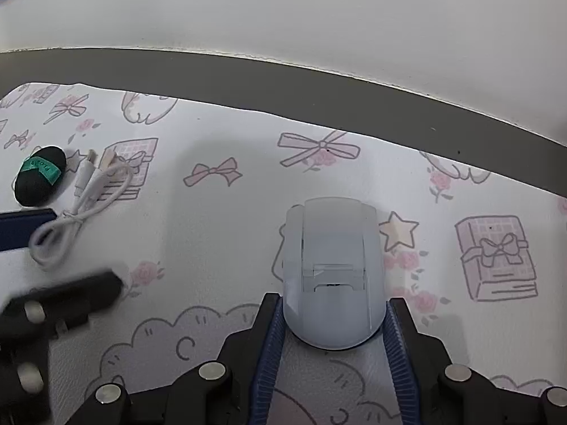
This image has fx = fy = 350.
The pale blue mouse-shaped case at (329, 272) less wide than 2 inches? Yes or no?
Yes
